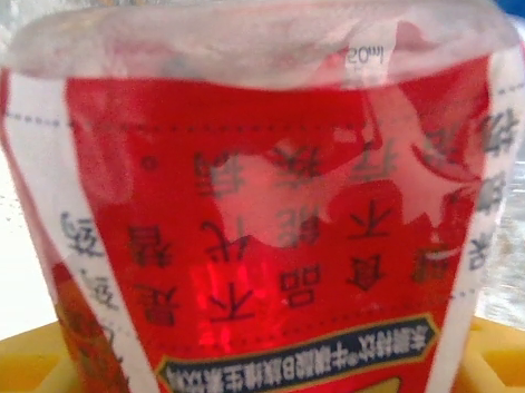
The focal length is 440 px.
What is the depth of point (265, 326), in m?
0.053
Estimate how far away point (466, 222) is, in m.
0.057
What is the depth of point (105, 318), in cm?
5.4
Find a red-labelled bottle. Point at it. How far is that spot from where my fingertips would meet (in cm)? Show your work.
Where the fingertips would meet: pixel (267, 330), depth ≈ 9.3 cm
Red-labelled bottle: pixel (268, 255), depth ≈ 5.2 cm
Ahead = object depth - fingertip depth = 5.2 - 9.3 = -4.1 cm
Right of the fingertips ≈ -0.1 cm
Down from the fingertips ≈ -2.4 cm
Straight-line distance = √(ahead² + right² + down²) = √((-4.1)² + (-0.1)² + (-2.4)²) = 4.8 cm
